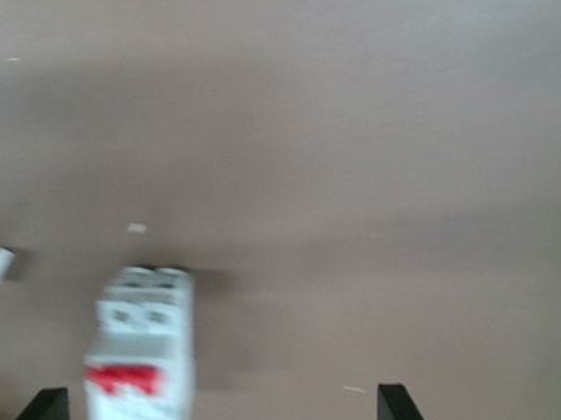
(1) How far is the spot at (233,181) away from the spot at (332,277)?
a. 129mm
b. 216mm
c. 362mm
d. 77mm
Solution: d.
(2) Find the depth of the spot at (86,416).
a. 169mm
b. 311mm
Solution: b.
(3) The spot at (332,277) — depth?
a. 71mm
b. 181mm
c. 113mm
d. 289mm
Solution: d.
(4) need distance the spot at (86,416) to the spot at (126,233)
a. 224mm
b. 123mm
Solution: b.
